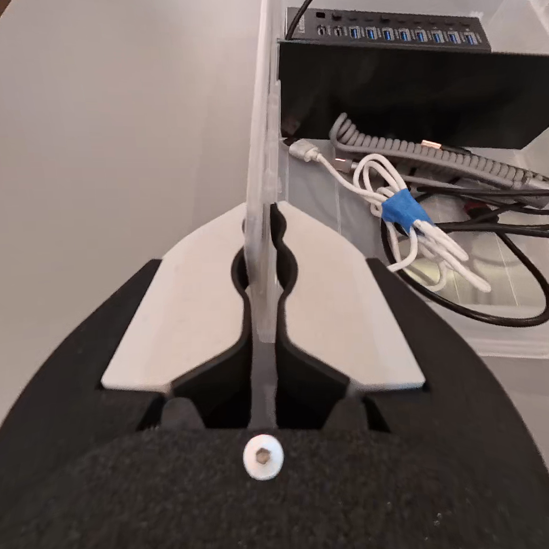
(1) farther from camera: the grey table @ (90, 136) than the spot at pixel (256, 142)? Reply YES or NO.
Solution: YES
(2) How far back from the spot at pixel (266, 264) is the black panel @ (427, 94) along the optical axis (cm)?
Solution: 6.6 centimeters
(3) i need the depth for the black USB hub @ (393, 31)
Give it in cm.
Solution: 24.3 centimeters
